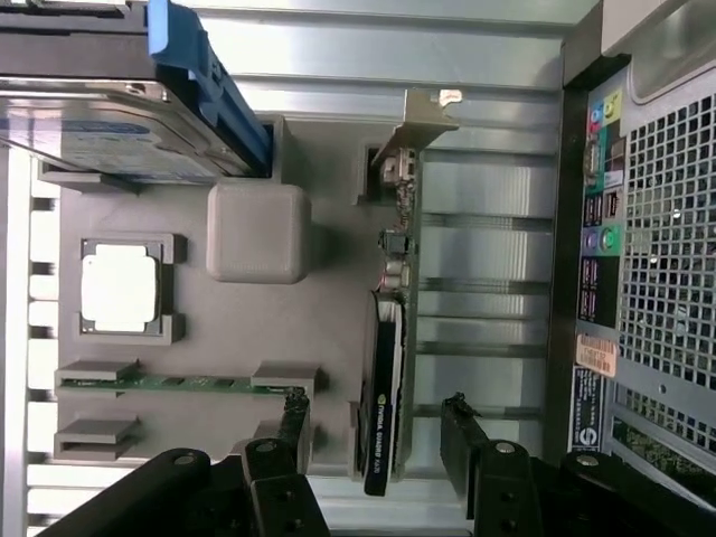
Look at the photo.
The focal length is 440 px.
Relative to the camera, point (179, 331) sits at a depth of 0.263 m.
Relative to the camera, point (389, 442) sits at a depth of 0.195 m.
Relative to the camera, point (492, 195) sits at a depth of 0.273 m.
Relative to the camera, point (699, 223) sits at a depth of 0.169 m.
